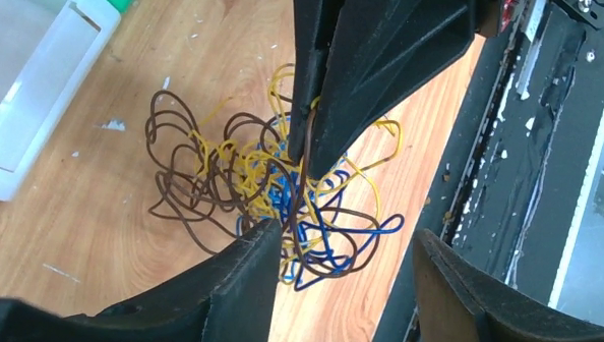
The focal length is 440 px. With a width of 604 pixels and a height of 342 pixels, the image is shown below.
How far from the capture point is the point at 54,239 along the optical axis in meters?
0.27

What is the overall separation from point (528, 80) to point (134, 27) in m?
0.34

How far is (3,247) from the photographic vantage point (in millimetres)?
267

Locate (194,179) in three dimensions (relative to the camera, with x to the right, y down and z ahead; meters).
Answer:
(-0.070, 0.006, 0.300)

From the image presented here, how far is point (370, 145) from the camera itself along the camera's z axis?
13.37 inches

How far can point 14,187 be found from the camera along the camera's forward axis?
0.798 ft

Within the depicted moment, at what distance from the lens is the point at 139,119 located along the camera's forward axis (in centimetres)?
29.3

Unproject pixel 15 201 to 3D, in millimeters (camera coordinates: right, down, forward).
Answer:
(-165, 18, 270)

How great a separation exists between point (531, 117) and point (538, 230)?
10.5cm

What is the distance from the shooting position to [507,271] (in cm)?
36.6

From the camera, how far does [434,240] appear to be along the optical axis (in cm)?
12.4

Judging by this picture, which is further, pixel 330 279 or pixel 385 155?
pixel 385 155

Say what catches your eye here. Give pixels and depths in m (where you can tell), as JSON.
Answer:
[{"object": "cables", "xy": [280, 197]}, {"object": "white tray", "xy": [31, 114], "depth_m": 0.242}, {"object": "wooden worktop", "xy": [112, 237], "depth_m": 0.283}]

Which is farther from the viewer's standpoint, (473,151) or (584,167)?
(584,167)

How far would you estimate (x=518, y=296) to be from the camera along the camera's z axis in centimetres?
8.4

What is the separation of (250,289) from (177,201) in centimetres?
20.4

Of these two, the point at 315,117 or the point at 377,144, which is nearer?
the point at 315,117

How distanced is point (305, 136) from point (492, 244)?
27.9 centimetres
